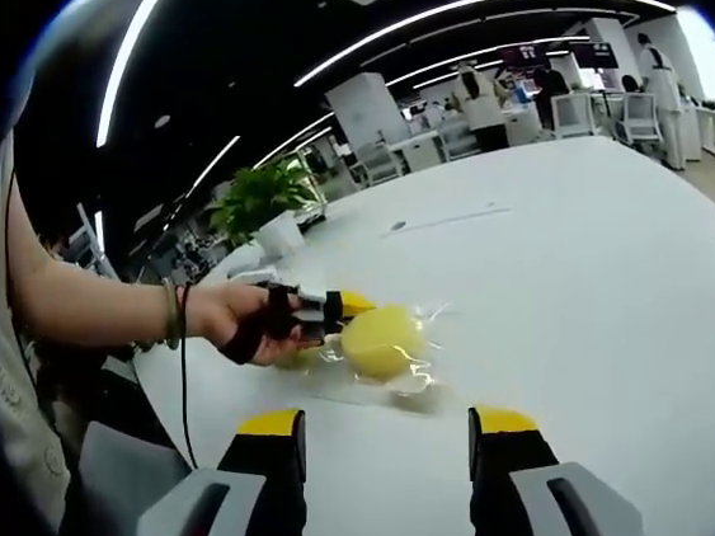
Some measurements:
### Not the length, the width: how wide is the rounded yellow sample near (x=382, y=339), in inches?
2.9 in

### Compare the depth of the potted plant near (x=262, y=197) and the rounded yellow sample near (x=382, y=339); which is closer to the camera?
the rounded yellow sample

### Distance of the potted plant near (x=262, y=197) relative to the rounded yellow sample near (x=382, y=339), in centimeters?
68.6 cm

